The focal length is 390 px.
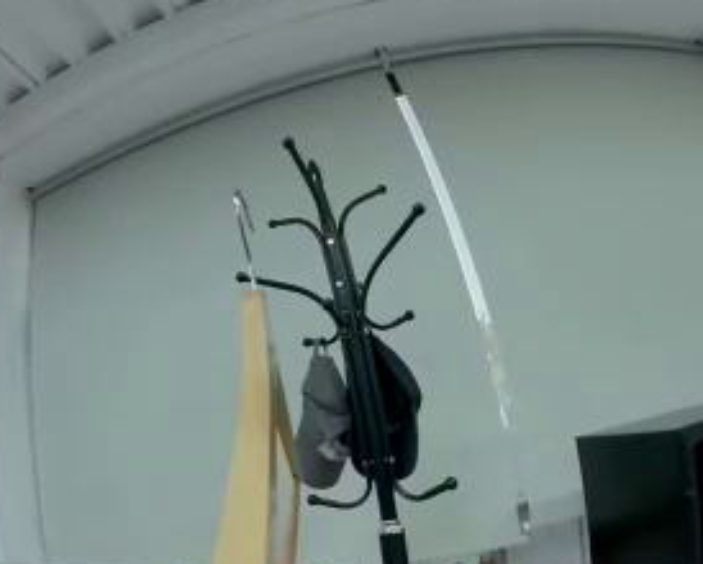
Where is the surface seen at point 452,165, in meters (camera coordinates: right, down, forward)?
(0.360, -0.415, 1.435)

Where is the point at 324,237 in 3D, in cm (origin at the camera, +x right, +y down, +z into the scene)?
(-5.3, -9.3, 81.7)

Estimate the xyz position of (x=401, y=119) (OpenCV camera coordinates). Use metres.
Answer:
(0.201, -0.621, 1.532)

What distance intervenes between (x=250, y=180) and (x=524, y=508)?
1.435m

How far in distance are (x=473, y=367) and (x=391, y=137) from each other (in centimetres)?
87.8

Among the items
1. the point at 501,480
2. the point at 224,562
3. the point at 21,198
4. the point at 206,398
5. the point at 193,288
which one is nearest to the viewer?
the point at 224,562

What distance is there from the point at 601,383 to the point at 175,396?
136.7 cm

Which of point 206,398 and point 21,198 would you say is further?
point 21,198

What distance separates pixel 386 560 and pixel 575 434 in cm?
77.7

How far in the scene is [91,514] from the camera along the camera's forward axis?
1.000 m

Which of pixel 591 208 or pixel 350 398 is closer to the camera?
pixel 350 398

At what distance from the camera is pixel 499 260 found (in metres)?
1.286

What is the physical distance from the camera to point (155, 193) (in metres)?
1.491

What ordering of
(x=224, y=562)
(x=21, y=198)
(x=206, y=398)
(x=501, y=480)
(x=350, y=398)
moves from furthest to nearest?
(x=21, y=198) > (x=206, y=398) > (x=501, y=480) > (x=350, y=398) > (x=224, y=562)

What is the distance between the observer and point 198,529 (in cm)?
98.5

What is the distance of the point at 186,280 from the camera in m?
1.324

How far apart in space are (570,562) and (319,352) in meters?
1.218

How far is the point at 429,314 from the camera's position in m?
1.225

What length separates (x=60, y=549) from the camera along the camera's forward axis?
37.07 inches

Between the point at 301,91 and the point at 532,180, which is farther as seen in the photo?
the point at 301,91

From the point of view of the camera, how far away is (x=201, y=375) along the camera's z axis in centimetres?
118.6

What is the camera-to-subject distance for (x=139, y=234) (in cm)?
142.2

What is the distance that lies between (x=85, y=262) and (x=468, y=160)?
1.531 m
